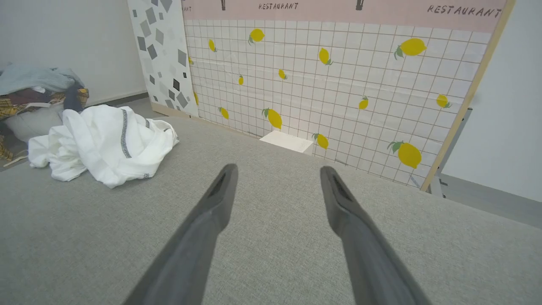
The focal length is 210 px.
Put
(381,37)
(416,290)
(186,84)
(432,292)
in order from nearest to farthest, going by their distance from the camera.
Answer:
(416,290), (432,292), (381,37), (186,84)

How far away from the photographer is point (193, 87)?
1232 millimetres

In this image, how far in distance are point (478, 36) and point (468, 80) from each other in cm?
11.9

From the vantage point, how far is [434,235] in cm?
26.0

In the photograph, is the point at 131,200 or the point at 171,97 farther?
the point at 171,97

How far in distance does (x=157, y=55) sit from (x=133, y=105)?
0.633 meters

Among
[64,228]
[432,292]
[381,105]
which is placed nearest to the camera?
[432,292]

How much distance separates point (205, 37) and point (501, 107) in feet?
4.126

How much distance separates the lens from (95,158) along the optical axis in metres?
0.316

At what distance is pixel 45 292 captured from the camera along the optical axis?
0.194m

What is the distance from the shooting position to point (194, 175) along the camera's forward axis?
0.348m

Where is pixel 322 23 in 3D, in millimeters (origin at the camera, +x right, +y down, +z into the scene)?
(185, -458, 735)

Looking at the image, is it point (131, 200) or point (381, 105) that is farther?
point (381, 105)

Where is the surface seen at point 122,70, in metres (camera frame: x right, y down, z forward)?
(-1.198, -0.655, 1.644)

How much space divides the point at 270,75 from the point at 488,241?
34.16 inches

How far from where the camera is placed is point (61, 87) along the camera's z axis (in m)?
1.063

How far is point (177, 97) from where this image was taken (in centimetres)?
134.4

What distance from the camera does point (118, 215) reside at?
0.274 meters

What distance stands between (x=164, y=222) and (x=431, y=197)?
1.335ft

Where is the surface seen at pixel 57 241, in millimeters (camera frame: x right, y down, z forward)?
(-261, 110, 241)

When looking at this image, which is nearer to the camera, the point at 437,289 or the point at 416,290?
the point at 416,290

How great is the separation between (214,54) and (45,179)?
0.900 metres

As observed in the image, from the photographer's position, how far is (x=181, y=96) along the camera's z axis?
4.350ft
